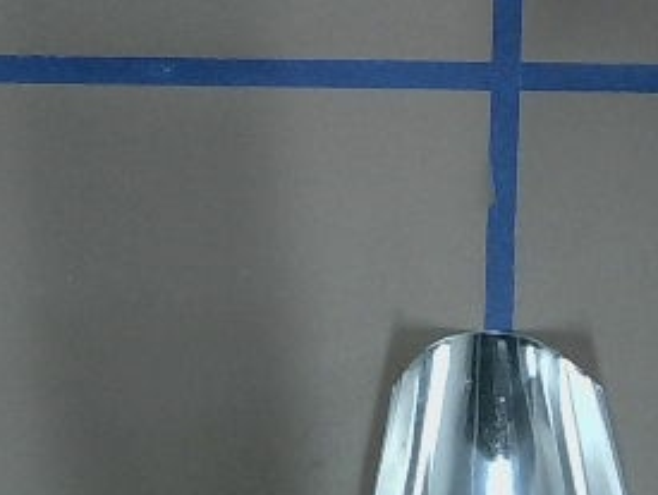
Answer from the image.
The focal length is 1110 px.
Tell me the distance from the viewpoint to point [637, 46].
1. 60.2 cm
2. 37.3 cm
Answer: 2. 37.3 cm
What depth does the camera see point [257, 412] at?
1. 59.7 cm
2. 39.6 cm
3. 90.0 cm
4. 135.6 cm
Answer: 2. 39.6 cm
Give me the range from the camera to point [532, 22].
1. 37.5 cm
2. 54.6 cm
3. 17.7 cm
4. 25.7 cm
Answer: 1. 37.5 cm
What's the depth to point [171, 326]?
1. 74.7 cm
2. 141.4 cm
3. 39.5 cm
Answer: 3. 39.5 cm
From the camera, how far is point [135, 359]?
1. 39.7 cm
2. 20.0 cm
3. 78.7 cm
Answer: 1. 39.7 cm
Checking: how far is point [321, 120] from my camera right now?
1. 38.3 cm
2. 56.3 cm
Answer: 1. 38.3 cm
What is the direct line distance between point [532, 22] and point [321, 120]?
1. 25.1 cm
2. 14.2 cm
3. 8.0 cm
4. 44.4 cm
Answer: 3. 8.0 cm
